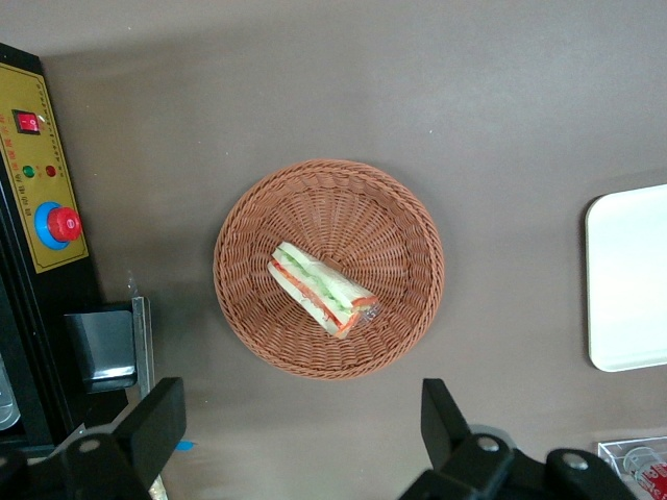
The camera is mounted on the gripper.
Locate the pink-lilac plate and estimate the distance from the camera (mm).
The camera can't see the pink-lilac plate from here.

